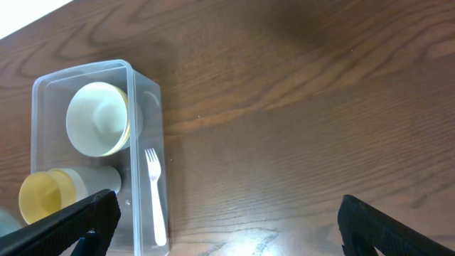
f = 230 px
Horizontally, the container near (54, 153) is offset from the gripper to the left.
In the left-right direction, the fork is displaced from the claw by 4.5 in left.
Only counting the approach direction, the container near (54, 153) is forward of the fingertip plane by 9.3 in.
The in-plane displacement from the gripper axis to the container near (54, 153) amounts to 10.7 in left and 4.5 in down.
